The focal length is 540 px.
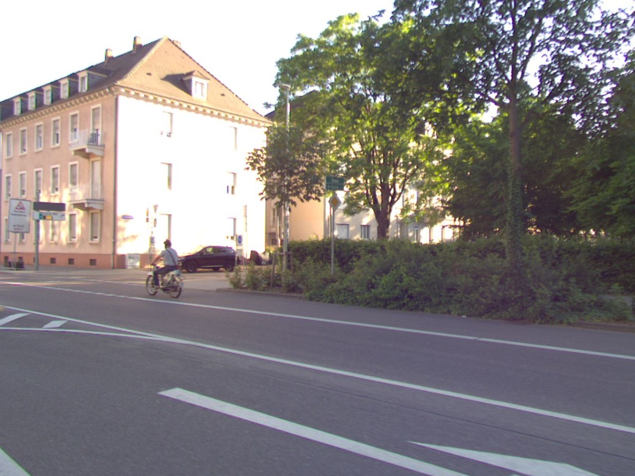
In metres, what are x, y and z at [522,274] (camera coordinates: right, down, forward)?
(4.73, 0.81, 12.15)

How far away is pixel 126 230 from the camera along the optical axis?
3554 cm

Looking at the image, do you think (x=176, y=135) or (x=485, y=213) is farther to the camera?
(x=176, y=135)

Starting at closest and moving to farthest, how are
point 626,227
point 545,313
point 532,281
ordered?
point 545,313
point 532,281
point 626,227

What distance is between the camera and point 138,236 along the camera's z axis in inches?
1424

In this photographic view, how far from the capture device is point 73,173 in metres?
39.4

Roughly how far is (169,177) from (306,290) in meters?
24.3

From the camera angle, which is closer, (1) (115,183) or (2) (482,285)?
(2) (482,285)

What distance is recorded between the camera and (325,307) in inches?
556

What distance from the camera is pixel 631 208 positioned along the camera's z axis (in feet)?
53.6

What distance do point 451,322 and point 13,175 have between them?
44.8m

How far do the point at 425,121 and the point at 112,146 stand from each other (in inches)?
1052

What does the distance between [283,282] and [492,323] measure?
30.8 ft

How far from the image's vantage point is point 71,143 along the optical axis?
36898mm

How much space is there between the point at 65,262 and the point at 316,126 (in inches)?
792

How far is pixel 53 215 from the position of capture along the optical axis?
4102cm

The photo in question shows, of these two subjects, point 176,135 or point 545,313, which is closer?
point 545,313

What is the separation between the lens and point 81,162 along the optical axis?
126 ft

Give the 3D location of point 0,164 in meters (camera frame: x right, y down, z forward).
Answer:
(-26.42, -6.00, 47.76)

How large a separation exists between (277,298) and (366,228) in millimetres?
35442

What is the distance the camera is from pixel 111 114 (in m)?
35.8

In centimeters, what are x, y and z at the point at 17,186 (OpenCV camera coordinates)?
(-2380, -397, 4541)

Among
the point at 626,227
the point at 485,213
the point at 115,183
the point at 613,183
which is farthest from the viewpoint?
the point at 115,183
